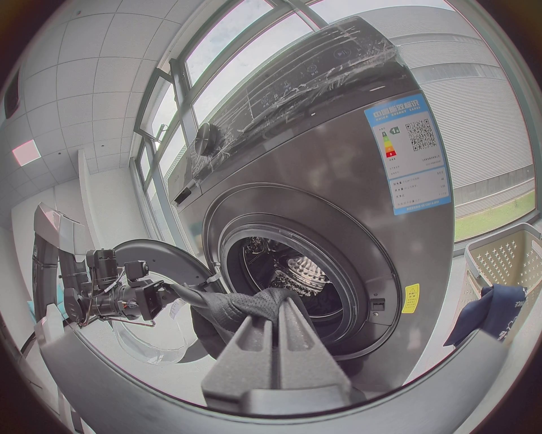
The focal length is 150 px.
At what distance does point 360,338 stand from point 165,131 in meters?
2.758

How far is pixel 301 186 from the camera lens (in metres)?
0.175

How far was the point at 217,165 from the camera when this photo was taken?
23.9 centimetres

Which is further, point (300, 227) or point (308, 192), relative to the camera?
point (300, 227)

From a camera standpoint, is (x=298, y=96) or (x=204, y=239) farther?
(x=204, y=239)

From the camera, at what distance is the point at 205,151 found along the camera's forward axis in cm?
22.9

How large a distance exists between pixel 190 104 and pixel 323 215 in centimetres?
199.8

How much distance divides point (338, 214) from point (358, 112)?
0.113 metres

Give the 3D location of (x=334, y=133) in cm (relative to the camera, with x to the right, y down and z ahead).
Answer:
(6.6, -8.7, 13.4)

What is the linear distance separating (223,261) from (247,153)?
265 mm

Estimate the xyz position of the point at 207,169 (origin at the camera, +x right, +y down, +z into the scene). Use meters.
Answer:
(-0.121, -0.089, 0.254)

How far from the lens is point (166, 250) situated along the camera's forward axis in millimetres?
336

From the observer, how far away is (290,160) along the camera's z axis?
17.1cm

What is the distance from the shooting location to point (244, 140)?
0.189 meters

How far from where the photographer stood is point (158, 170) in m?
2.206

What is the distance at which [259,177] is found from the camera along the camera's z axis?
8.08 inches

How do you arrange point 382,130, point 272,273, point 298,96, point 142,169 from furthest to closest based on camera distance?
1. point 142,169
2. point 272,273
3. point 298,96
4. point 382,130
